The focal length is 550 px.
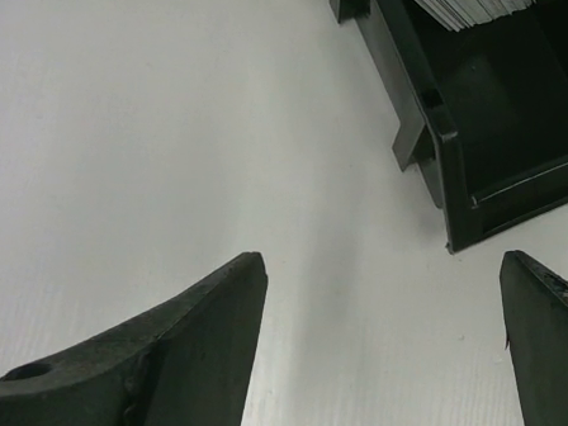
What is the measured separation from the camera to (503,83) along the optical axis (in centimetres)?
28.2

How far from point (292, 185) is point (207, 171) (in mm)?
43

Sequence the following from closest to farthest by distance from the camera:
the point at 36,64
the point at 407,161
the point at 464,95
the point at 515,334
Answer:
the point at 515,334 → the point at 407,161 → the point at 464,95 → the point at 36,64

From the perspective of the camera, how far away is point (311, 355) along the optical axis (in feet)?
0.86

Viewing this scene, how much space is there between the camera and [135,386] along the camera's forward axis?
7.9 cm

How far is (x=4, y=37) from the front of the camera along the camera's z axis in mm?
308

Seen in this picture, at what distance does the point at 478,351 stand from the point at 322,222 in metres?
0.10

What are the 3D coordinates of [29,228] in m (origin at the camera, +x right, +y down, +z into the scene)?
(-0.117, 0.007, 0.286)

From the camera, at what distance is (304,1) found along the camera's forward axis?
0.30m

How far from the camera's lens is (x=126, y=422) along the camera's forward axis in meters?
0.08

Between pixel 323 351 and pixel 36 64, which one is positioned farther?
pixel 36 64

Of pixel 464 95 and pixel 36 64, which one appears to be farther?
pixel 36 64

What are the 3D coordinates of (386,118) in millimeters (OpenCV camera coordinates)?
(55, -50, 286)

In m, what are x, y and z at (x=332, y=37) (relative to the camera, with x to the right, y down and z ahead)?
(0.027, -0.096, 0.297)

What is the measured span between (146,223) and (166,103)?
6.3 cm

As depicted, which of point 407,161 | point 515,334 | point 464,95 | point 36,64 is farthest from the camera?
point 36,64

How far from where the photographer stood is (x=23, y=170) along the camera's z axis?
29.2 cm

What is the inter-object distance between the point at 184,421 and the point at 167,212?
193 millimetres

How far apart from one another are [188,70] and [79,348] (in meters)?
0.23

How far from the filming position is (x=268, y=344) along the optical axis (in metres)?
0.27

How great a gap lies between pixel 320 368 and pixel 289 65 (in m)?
0.16

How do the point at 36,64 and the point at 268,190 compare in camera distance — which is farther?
the point at 36,64

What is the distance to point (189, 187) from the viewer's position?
0.933 ft
